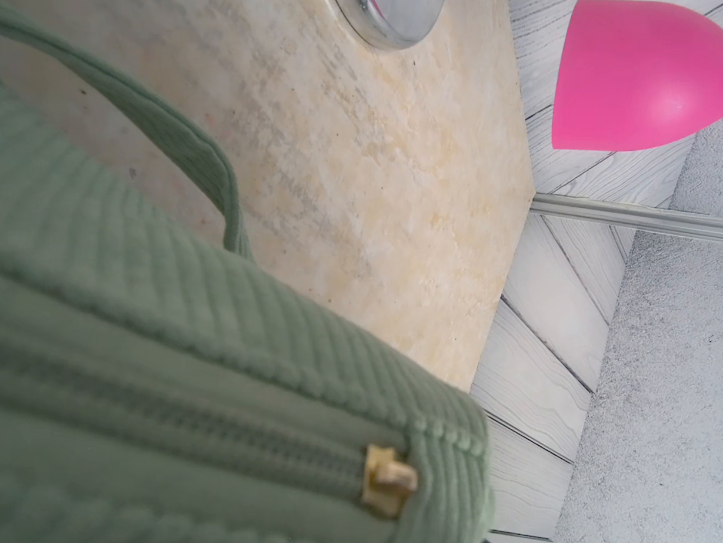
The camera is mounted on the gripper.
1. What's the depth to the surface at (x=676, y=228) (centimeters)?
Approximately 64.5 cm.
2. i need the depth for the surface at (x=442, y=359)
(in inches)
I'd say 21.9 in.
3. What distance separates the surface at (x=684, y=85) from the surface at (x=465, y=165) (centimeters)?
They're about 29.2 cm apart.
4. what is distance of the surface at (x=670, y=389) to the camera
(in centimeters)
That's 58.7 cm.
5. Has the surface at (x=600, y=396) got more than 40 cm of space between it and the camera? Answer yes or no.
yes
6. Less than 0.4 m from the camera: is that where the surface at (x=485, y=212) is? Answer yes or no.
no
